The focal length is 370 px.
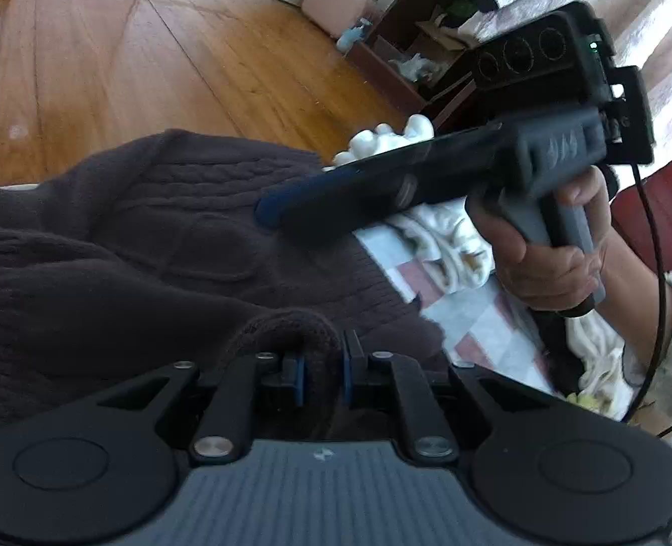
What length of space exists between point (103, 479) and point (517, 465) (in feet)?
0.247

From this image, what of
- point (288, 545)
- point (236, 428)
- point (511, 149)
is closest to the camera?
point (288, 545)

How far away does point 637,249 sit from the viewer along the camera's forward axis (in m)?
0.746

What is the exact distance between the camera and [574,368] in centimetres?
61.2

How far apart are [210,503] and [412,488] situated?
0.110 ft

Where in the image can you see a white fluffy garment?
(438, 237)

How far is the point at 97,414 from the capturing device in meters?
0.066

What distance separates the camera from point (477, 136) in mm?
122

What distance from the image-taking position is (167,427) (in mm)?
72

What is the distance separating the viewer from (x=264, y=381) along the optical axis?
9.9 cm

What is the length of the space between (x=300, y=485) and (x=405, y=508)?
0.059ft

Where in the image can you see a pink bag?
(342, 6)

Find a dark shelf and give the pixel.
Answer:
(417,66)

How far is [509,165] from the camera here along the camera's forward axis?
0.119 meters

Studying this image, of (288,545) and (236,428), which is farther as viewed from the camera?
(236,428)

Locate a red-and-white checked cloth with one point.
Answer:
(468, 312)

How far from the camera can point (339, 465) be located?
0.061 m

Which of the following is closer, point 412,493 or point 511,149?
point 412,493

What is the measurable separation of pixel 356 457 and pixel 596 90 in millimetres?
199

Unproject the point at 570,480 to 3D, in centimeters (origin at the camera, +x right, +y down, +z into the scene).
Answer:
(4.3, 3.8, 5.1)

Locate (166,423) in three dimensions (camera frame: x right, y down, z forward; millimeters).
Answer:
(-37, 34, 72)

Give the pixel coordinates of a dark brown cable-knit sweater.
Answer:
(117,267)
